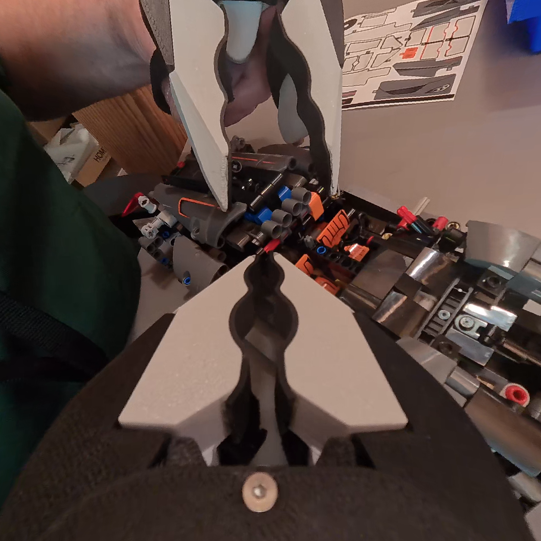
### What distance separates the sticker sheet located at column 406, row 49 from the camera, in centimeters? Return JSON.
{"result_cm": 28.6}

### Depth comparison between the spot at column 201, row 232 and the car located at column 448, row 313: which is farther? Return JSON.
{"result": "spot at column 201, row 232"}

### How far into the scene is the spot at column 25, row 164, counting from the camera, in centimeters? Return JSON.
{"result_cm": 19.5}

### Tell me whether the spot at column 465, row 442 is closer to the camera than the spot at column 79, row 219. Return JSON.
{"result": true}

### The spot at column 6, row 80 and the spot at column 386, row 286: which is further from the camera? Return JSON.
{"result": "spot at column 6, row 80"}

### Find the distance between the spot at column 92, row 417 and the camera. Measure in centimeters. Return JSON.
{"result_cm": 6.2}

